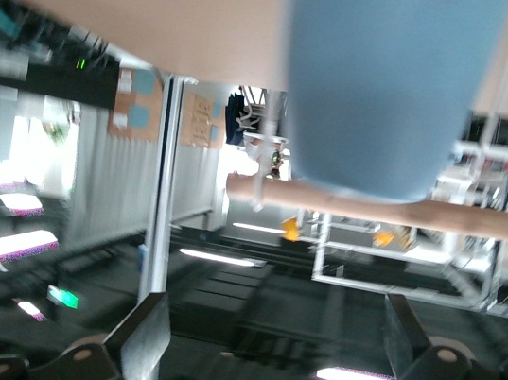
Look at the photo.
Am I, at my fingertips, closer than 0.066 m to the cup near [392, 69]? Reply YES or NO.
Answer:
NO
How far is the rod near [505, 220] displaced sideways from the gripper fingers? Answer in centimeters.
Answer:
Right: 10.2 cm
